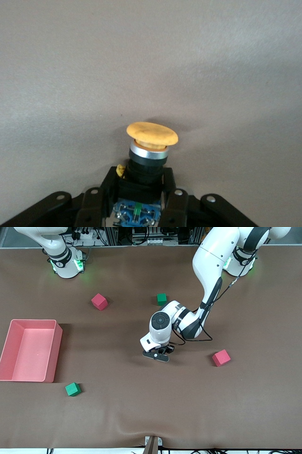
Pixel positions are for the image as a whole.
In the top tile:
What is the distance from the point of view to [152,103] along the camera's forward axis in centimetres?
15.8

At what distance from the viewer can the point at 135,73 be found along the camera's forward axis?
15.6 cm

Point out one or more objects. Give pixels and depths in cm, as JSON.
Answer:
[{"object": "button", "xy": [150, 151], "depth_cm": 11.7}]

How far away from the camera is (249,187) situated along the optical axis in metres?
0.17

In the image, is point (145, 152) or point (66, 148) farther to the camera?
point (66, 148)

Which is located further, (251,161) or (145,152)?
(251,161)

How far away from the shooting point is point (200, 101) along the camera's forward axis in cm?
15.7

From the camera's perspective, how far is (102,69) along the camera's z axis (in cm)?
15.6

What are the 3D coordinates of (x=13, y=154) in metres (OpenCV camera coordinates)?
(-0.128, 0.036, 0.168)

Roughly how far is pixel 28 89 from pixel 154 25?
122mm

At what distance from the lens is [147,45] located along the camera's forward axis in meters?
0.15

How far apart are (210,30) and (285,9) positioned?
6.1 centimetres

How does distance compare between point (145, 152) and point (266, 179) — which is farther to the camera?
point (266, 179)

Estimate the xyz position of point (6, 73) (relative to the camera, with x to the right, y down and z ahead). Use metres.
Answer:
(-0.127, -0.036, 0.158)

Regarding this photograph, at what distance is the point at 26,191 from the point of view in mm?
173

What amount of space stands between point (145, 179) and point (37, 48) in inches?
5.55

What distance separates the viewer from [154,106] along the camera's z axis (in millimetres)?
159

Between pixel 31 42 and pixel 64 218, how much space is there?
0.14 m
